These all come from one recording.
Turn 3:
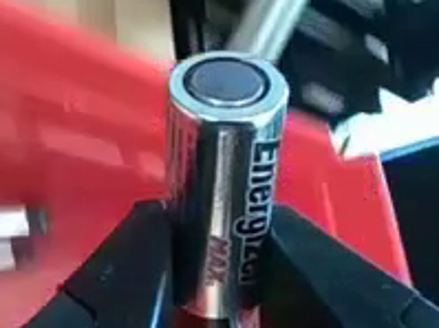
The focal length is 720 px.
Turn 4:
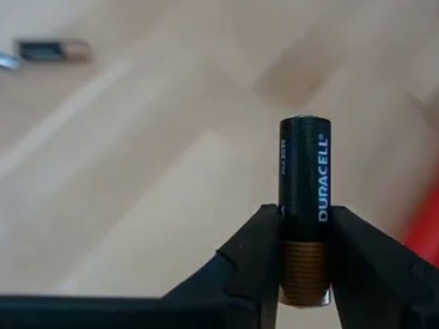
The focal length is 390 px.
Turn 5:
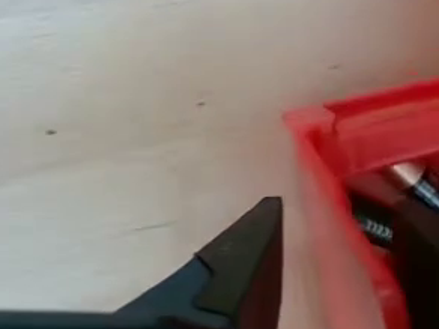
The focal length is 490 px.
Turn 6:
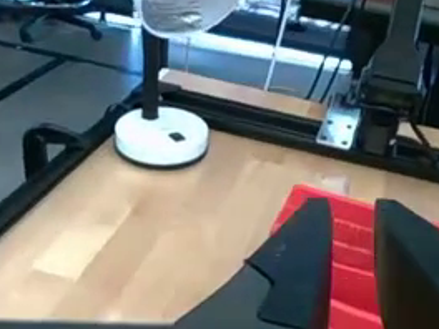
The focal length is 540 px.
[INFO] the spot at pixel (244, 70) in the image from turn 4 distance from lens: 13 inches.
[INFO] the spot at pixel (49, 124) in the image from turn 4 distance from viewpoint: 12 inches.
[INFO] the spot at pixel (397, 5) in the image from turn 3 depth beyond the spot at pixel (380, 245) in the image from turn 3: 12 inches.
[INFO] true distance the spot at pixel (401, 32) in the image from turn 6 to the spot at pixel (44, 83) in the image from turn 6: 100 inches.
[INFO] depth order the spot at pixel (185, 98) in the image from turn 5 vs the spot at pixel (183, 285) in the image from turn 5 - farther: The spot at pixel (185, 98) in the image from turn 5.
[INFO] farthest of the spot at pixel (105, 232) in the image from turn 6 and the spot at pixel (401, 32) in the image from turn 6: The spot at pixel (401, 32) in the image from turn 6.
